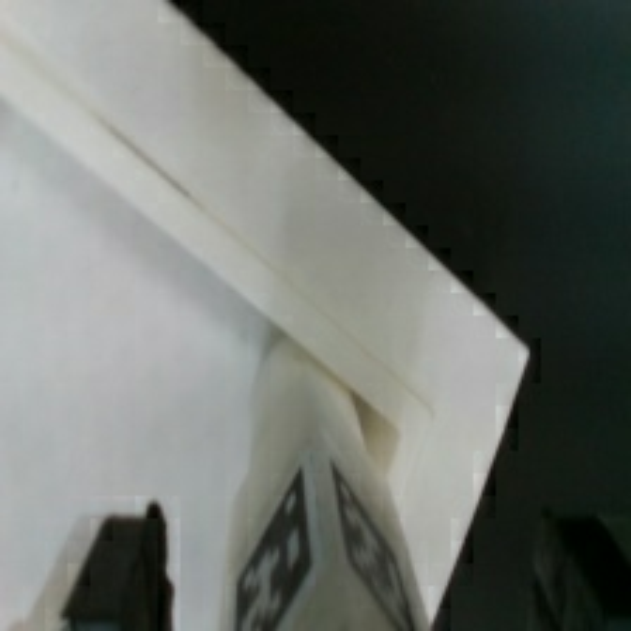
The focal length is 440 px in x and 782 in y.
How far is the point at (85,102) from where the picture was taken? Answer in inches.
4.0 inches
Of the point at (252,88) and the point at (330,500), is the latter farther from the camera? (Y/N)
N
What depth does the camera see the point at (181,364) at? Answer in inches.
5.5 inches
Estimate the distance between the camera and the point at (336,263). Answer in inches.
4.5 inches
Guess how far the point at (108,511) is from the lens. Answer in inches.
5.7 inches
